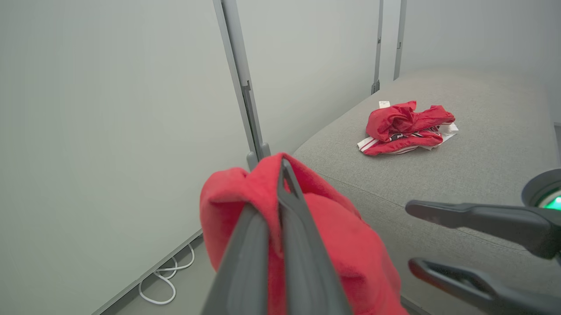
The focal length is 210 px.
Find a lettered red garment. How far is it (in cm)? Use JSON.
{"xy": [402, 129], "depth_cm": 45.7}
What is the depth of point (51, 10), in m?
0.36
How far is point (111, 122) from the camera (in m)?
0.48
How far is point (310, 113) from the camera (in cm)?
105.0
